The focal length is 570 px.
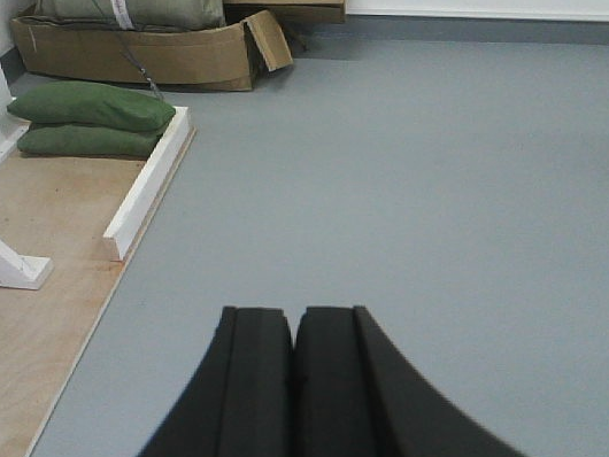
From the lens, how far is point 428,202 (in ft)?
5.31

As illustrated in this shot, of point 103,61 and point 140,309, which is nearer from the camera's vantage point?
point 140,309

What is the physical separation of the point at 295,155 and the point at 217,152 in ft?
0.83

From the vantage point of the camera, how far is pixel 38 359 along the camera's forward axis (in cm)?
119.6

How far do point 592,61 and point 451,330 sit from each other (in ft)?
5.38

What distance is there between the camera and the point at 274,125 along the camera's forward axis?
196.0 cm

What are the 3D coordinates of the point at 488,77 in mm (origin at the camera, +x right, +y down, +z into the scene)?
(722, -594, 2231)

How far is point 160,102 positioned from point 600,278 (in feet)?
4.33

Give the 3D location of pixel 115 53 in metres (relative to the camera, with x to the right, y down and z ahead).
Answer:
(-0.699, -0.649, 2.072)

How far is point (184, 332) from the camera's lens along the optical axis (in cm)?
126.3

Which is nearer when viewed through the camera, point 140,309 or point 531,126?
point 140,309

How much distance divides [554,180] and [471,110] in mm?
456

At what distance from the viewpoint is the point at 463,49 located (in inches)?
95.94

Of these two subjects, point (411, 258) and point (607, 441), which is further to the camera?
point (411, 258)

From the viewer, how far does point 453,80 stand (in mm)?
2215

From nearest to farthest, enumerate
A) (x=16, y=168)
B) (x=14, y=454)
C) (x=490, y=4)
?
(x=14, y=454)
(x=16, y=168)
(x=490, y=4)

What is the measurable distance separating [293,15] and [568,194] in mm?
1231

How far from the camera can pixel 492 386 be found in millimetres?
1159

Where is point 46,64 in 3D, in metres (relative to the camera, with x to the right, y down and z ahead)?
(-1.003, -0.638, 2.182)

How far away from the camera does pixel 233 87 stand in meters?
2.15

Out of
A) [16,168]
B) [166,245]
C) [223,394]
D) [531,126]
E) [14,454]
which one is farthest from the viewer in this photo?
[531,126]

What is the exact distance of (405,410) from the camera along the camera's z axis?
9.8cm

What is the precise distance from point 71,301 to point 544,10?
7.127 ft
